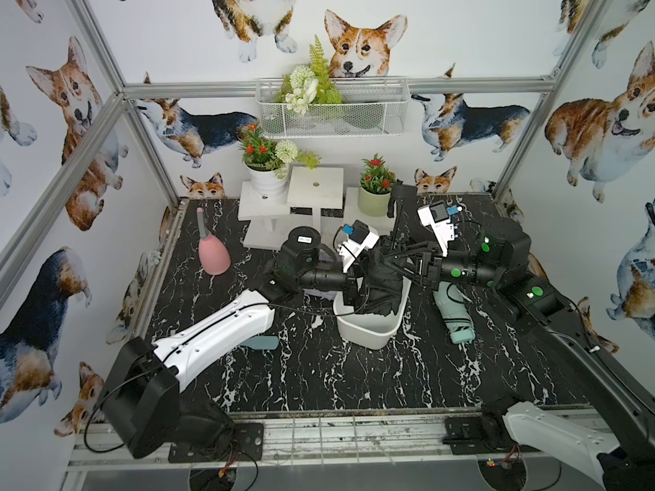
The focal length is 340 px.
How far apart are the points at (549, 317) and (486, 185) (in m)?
0.873
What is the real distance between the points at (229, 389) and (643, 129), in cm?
109.5
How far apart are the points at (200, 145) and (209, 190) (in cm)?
20.1
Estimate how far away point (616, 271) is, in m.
0.795
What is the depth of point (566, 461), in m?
0.537
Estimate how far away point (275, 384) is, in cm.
83.4
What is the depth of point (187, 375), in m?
0.447
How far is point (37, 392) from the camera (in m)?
0.658
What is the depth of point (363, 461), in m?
0.731
